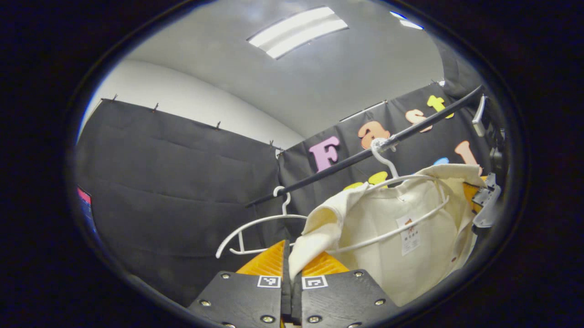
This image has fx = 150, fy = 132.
Where along the depth axis is the black rail at x=346, y=161, counting from the camera?
a) 16.7 cm
b) 9.2 cm
c) 30.1 cm
-> c
Where along the depth axis is the surface at x=209, y=244, counting from the camera?
a) 28.3 cm
b) 60.0 cm
-> b
Where along the depth axis is the surface at x=299, y=202, counting from the camera?
a) 109.3 cm
b) 228.7 cm
c) 478.4 cm
d) 52.3 cm
-> a
Where along the depth axis is the surface at x=330, y=85, counting from the camera?
a) 191.6 cm
b) 300.8 cm
c) 122.0 cm
-> a
